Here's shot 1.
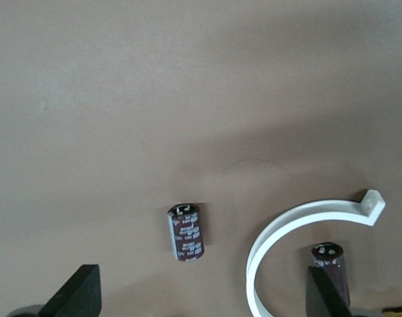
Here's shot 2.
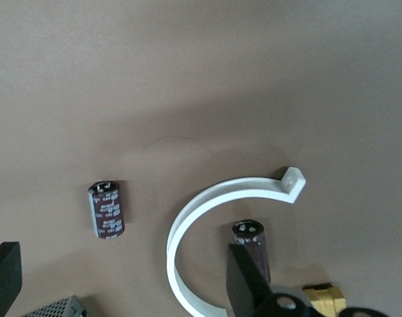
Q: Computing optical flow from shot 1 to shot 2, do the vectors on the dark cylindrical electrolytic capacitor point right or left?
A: left
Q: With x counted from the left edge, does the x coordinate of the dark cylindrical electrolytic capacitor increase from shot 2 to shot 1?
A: yes
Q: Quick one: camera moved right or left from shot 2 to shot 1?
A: left
